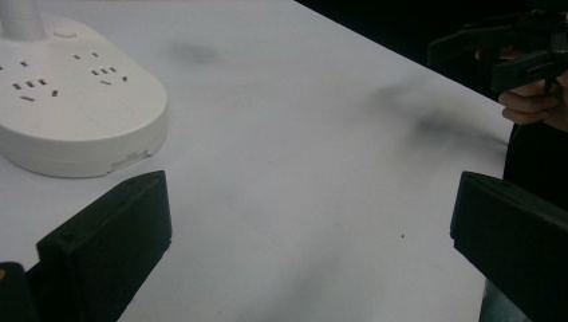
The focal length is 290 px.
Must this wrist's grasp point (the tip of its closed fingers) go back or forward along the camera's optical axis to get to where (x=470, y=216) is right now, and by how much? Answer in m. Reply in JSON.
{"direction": "back", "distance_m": 0.034}

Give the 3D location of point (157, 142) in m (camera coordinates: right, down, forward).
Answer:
(-0.088, -0.013, 0.202)

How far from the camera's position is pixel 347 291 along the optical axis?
0.171 m

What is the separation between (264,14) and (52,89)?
393 millimetres

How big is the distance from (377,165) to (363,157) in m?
0.014

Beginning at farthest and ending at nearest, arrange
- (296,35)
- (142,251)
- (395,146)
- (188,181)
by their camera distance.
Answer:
(296,35)
(395,146)
(188,181)
(142,251)

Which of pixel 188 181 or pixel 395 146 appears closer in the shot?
pixel 188 181

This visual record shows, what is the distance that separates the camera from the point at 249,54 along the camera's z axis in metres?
0.368

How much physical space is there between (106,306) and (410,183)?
0.258 meters

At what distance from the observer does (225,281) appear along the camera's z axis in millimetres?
157

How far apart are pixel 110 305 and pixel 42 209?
0.437ft

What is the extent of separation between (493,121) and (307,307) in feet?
1.420

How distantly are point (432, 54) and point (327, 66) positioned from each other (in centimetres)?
13.7

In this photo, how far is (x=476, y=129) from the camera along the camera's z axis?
395 mm

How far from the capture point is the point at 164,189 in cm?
8.3

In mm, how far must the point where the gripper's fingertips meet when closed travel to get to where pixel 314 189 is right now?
115

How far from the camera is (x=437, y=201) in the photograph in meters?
0.257

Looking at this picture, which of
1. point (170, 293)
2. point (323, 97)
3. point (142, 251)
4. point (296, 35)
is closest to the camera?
point (142, 251)

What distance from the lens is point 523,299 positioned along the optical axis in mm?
67

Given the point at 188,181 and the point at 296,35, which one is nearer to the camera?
the point at 188,181

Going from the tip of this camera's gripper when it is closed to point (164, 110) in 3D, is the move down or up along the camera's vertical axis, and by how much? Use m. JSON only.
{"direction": "up", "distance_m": 0.042}

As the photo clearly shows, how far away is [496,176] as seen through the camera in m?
0.319

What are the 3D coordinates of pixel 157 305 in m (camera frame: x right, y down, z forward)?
(-0.061, 0.069, 0.139)

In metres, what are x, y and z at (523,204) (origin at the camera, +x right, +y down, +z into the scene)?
(0.056, 0.010, 0.068)

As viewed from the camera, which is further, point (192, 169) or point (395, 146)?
point (395, 146)

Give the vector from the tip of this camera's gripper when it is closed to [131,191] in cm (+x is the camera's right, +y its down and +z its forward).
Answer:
(-4.9, 0.0, -3.9)

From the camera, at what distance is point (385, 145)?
30.3 cm
